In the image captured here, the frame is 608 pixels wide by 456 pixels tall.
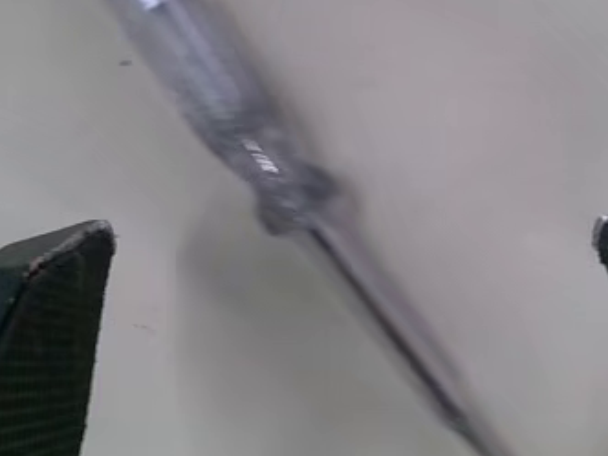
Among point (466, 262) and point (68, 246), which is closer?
point (68, 246)

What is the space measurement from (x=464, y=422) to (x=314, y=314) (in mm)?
28

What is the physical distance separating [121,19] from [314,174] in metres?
0.040

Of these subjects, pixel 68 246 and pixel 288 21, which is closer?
pixel 68 246

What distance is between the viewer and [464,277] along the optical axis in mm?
110

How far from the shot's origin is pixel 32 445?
0.071 meters

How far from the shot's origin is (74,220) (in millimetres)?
116

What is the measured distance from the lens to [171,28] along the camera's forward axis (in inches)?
4.29

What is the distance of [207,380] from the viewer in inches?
4.54

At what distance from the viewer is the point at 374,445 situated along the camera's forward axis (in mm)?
113

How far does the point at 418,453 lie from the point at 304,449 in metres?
0.018

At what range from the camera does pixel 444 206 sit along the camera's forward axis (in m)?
0.111

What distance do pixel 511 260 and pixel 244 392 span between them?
0.046m

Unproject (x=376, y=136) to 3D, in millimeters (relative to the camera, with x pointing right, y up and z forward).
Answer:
(11, 14, 112)

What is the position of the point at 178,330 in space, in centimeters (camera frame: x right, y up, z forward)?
(-2.0, -1.6, 11.5)

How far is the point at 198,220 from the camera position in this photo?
0.379 feet

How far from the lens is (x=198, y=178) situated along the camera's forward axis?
116 mm

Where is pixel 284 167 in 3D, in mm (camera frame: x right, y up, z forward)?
(-3, 9, 110)

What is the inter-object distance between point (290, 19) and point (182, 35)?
0.057 feet

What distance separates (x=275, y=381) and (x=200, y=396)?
1.2 cm
